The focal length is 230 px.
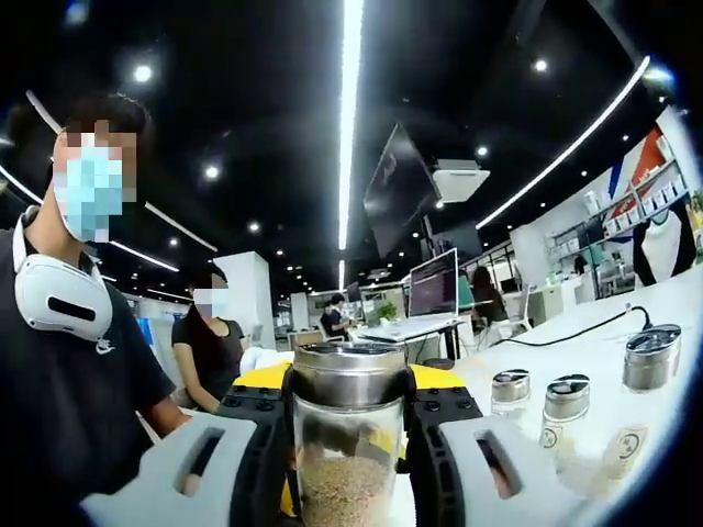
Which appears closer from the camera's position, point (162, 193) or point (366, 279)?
point (162, 193)

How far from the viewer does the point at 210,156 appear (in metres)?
2.425

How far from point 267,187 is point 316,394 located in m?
3.650

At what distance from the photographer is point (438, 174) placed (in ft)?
8.794

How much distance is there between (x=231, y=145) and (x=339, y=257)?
428.5cm

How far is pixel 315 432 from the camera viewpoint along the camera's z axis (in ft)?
0.264

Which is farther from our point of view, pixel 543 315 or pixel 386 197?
pixel 543 315

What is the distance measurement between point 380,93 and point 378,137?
0.702m

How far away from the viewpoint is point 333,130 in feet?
8.004

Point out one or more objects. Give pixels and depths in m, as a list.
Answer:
- steel cap (349, 373): 0.081 m
- seasoning bottle (347, 450): 0.076 m

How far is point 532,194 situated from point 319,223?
187.09 inches

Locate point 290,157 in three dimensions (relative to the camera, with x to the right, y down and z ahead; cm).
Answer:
(-78.2, -141.0, 279.2)

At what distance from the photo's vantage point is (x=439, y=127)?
8.075 ft

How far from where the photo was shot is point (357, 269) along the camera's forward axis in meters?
6.653

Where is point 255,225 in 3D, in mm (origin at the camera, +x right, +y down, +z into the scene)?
(-1845, -744, 4262)

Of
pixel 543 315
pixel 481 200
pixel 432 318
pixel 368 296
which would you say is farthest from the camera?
pixel 368 296

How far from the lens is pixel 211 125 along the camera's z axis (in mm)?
1968

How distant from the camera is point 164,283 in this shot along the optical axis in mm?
5393
